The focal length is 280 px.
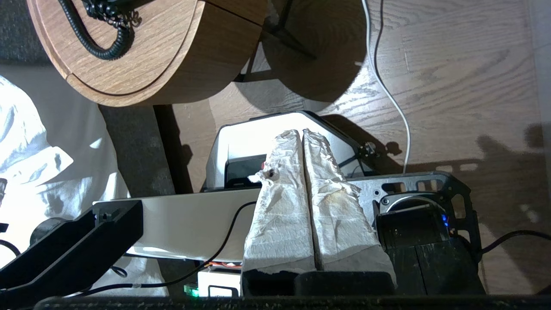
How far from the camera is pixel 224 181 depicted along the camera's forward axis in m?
0.812

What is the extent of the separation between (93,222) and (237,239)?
7.76 inches

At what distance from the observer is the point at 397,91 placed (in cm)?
82.8

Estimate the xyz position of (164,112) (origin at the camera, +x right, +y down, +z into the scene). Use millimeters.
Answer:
(-497, -193, 1209)

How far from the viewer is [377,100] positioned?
0.855 metres

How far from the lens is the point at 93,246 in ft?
0.904

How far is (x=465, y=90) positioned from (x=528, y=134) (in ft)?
0.636

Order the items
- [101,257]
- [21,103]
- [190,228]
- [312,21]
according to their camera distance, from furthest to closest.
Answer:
1. [312,21]
2. [21,103]
3. [190,228]
4. [101,257]

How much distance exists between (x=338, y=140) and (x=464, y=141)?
405mm

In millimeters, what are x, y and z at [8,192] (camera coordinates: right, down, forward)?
(-650, 86, 656)

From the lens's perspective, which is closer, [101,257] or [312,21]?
[101,257]

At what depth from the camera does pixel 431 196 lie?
0.404 m

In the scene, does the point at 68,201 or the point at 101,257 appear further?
the point at 68,201

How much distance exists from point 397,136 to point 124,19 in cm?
76.1

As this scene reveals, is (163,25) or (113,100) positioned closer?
(163,25)

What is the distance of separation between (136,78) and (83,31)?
0.126 m

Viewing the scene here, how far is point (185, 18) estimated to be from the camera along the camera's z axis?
1.182 feet

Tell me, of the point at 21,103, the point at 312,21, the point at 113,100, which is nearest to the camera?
the point at 113,100

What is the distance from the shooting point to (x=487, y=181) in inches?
30.88

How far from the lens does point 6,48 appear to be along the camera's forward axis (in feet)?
2.178

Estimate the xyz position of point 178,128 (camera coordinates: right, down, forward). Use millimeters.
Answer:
(-431, -124, 1201)

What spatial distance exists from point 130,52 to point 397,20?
71.5 centimetres

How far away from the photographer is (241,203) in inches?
18.15
